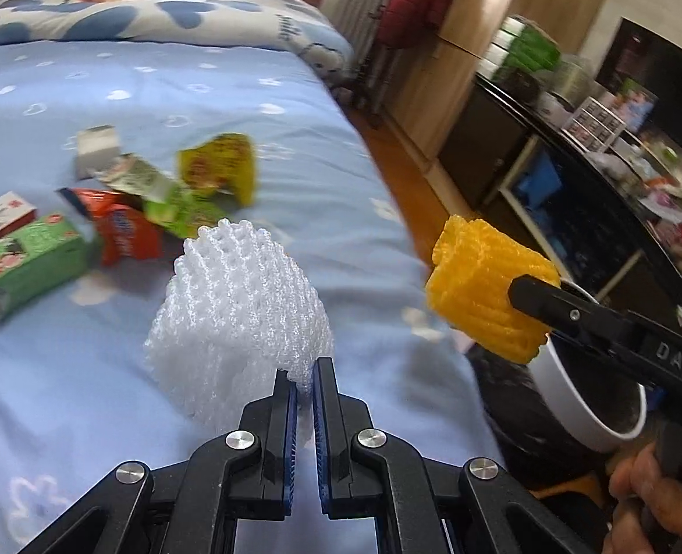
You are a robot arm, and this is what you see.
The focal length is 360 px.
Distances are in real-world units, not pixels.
Prompt: distance the point at (459,112) and the point at (131,151)
Answer in a sentence.
Response: Going straight from the point at (459,112) to the point at (131,151) covers 1461 millimetres.

Prompt: Work out how far the point at (205,82) is from the camera's viewpoint. Answer in a sentence.
Response: From where the picture was taken, the point at (205,82) is about 477 millimetres away.

Prompt: Is there a bed in view?
Response: Yes

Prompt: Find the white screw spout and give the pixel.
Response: The camera can't see the white screw spout from here.

